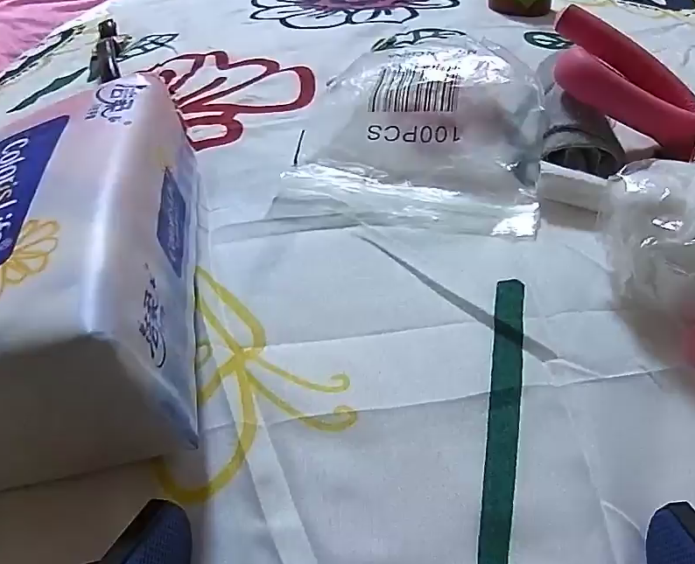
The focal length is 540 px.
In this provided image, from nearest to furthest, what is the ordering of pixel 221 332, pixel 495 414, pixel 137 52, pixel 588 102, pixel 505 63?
pixel 495 414
pixel 221 332
pixel 588 102
pixel 505 63
pixel 137 52

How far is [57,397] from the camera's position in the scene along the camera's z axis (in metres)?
0.098

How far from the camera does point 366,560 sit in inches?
3.96

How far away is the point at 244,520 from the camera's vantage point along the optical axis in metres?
0.110

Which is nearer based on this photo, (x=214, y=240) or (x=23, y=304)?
(x=23, y=304)

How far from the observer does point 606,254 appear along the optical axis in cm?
15.1

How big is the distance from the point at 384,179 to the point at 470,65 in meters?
0.058

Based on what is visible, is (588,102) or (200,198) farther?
(200,198)

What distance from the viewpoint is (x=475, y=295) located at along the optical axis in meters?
0.148

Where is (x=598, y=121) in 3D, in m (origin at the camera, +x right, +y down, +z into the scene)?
(0.088, -0.060, 0.173)

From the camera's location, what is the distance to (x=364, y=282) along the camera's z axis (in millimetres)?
156

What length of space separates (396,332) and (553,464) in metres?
0.053

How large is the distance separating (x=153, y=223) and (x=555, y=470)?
115 mm

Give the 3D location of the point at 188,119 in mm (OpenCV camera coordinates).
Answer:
(-77, -78, 243)

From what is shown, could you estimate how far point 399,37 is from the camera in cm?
29.3

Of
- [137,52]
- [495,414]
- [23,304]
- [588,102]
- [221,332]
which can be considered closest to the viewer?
[23,304]

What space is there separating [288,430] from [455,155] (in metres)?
0.114

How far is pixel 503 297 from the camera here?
0.146m

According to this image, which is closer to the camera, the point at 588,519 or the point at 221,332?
the point at 588,519

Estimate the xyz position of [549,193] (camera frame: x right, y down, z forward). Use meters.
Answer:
(0.066, -0.031, 0.169)

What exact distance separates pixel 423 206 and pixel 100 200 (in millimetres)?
103

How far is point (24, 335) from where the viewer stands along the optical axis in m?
0.090

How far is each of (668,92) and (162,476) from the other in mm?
213
